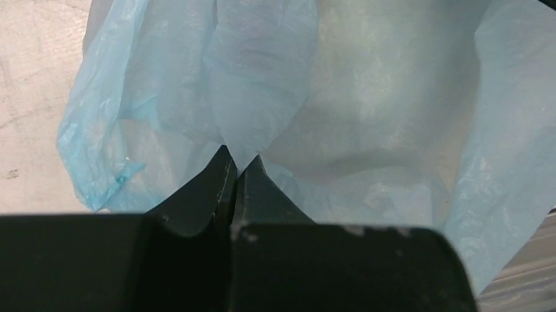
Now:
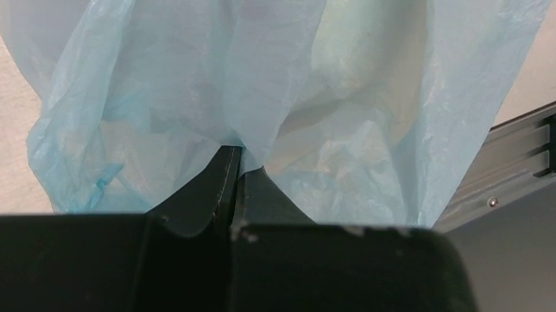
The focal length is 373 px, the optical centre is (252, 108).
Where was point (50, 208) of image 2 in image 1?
hidden
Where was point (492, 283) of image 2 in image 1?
out of view
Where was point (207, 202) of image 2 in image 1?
on the gripper
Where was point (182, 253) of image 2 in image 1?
on the gripper
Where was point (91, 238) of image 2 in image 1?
on the gripper
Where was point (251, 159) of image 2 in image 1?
moved
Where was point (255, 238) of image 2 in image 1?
on the gripper
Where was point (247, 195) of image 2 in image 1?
on the gripper
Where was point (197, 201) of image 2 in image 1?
on the gripper
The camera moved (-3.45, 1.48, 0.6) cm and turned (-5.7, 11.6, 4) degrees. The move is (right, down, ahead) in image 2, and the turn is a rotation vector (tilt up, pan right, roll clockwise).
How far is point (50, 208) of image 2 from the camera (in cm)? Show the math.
Match in image 1: hidden, so can't triangulate
Depth ≈ 25.0 cm
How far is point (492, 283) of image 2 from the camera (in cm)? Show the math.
Match in image 1: out of view, so can't triangulate
Depth ≈ 40.2 cm
